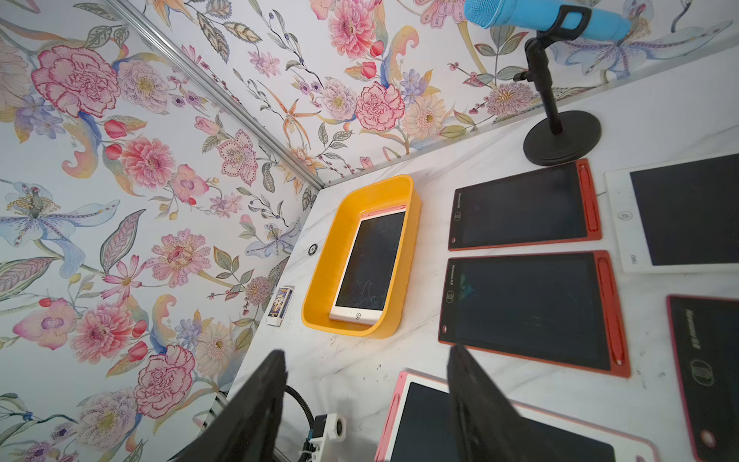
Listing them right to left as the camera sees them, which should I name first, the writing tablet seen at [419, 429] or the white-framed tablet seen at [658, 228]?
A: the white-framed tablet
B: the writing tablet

A

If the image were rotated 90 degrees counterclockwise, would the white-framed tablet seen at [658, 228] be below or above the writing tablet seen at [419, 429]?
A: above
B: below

A

